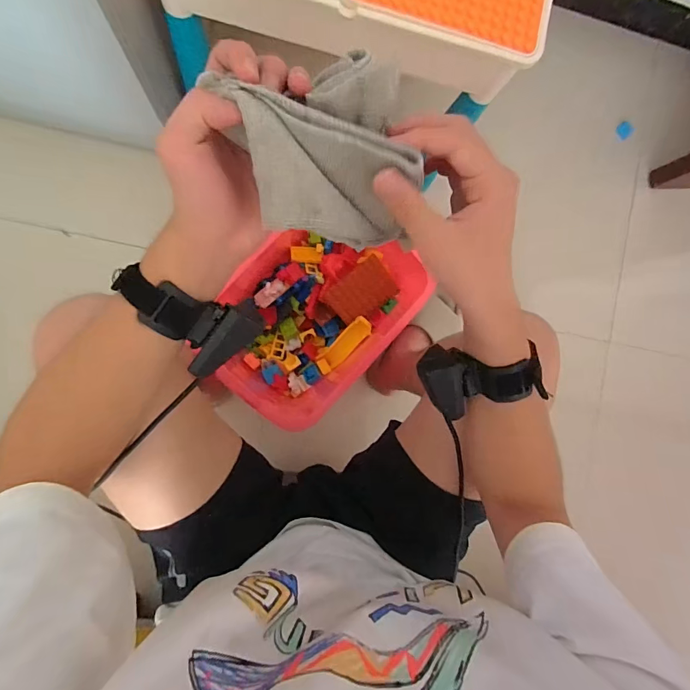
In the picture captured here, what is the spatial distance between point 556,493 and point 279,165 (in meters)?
0.363

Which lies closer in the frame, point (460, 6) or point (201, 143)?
point (201, 143)

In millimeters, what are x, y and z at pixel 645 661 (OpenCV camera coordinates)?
(202, 213, 278)

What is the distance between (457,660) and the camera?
29.2 centimetres

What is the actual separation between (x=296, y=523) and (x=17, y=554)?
32.4 cm

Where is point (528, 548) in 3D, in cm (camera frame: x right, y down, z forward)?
(15.9, 17.6, 35.7)

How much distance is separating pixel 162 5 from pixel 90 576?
25.84 inches

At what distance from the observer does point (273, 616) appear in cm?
31.9

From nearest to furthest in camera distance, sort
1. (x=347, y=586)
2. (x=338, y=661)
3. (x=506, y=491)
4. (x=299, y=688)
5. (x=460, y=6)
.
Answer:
(x=299, y=688) < (x=338, y=661) < (x=506, y=491) < (x=347, y=586) < (x=460, y=6)

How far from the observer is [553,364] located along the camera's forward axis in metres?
0.427

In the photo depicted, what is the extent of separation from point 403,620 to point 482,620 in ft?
0.222

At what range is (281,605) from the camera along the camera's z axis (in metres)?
0.328

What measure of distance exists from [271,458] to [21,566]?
640 mm

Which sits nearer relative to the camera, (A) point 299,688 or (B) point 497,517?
(A) point 299,688

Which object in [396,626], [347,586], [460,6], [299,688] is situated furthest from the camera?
[460,6]

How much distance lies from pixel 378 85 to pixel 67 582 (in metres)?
0.362

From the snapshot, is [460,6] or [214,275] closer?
[214,275]

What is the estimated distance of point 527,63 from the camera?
528 millimetres

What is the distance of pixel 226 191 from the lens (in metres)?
0.282

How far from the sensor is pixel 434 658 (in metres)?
0.297

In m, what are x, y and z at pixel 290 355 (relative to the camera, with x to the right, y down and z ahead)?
(-0.112, 0.021, 0.842)

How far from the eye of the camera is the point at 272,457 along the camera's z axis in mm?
878

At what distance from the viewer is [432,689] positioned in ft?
0.914
